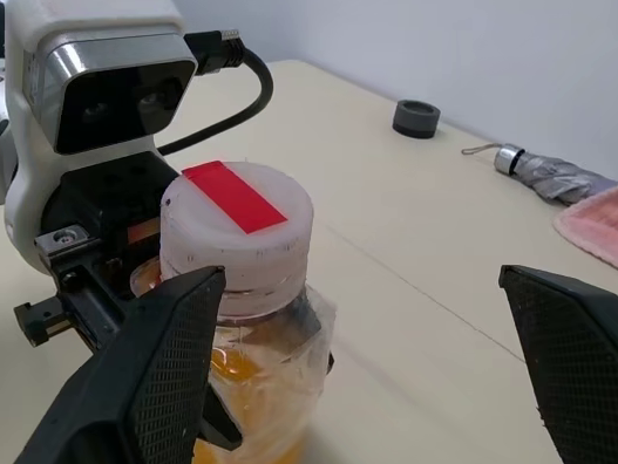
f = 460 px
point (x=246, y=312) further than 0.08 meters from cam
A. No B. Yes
B.
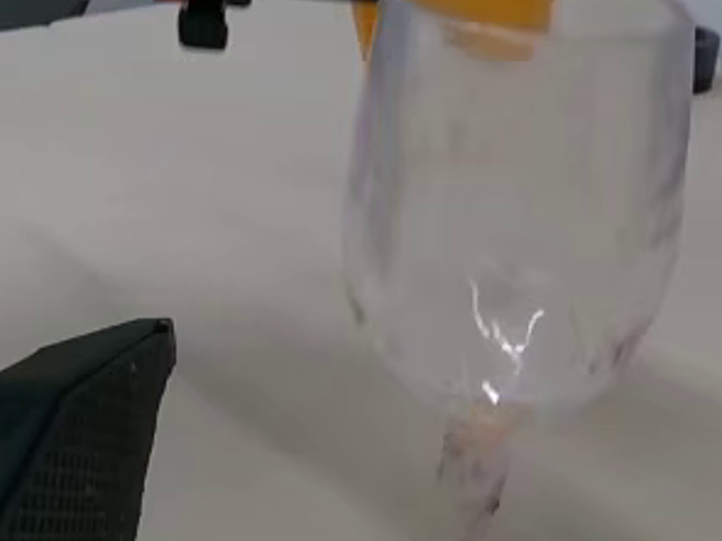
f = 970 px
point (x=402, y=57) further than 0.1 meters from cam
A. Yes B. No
A.
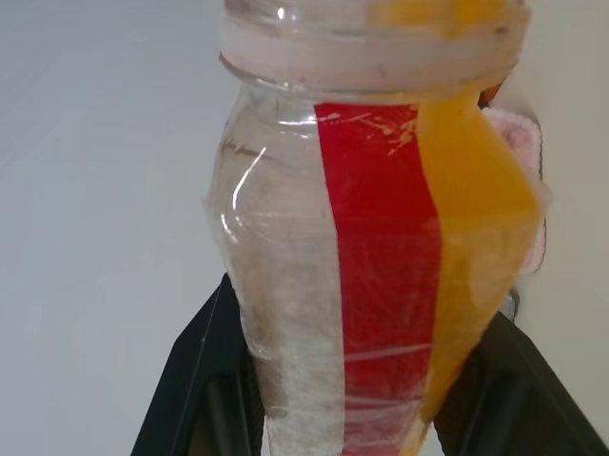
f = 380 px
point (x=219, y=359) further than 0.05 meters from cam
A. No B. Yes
B.
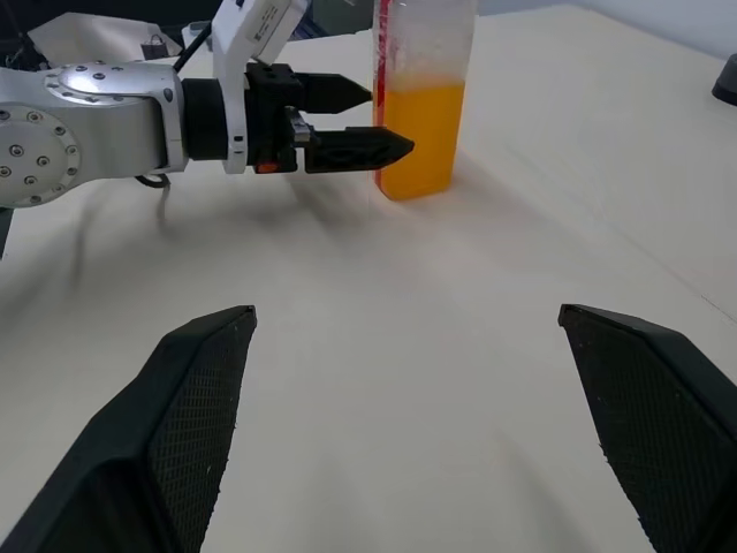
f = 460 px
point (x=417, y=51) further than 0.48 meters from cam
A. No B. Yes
A.
